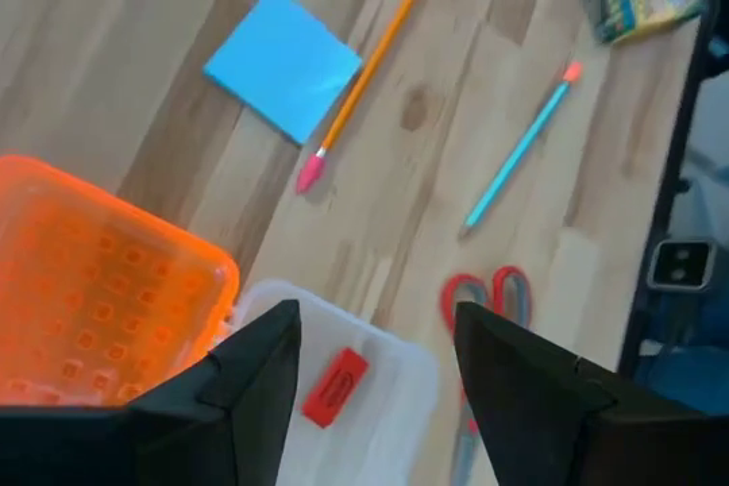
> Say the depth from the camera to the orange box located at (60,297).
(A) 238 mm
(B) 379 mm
A
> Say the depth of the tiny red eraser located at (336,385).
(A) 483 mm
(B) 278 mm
B
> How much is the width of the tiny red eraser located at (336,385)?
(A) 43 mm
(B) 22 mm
B
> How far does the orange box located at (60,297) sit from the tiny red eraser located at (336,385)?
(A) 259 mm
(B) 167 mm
B
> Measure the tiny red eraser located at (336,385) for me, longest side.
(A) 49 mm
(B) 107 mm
A
